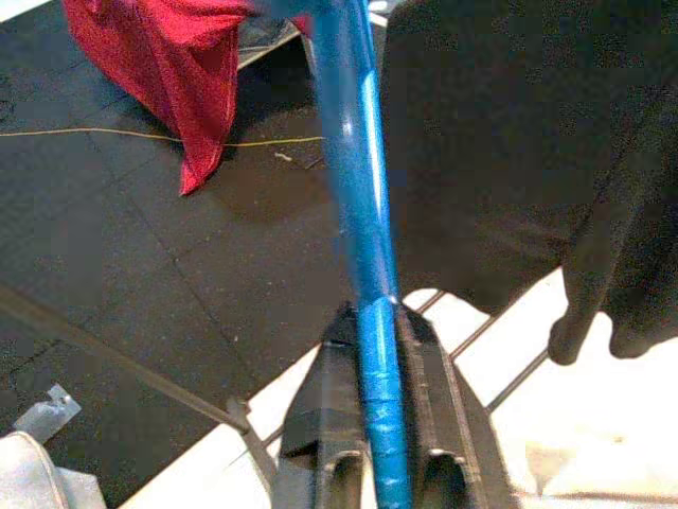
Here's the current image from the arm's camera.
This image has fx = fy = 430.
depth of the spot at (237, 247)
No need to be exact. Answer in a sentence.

The camera sees the spot at (237, 247) at a depth of 1.02 metres.

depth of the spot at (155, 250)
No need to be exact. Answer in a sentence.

The camera sees the spot at (155, 250) at a depth of 1.05 metres.

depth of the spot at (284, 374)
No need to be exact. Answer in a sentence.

The camera sees the spot at (284, 374) at a depth of 0.85 metres.

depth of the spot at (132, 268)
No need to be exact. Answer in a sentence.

The camera sees the spot at (132, 268) at a depth of 1.03 metres.

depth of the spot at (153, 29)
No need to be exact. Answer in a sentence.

The camera sees the spot at (153, 29) at a depth of 0.93 metres.

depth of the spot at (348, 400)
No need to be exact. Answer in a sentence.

The camera sees the spot at (348, 400) at a depth of 0.08 metres.

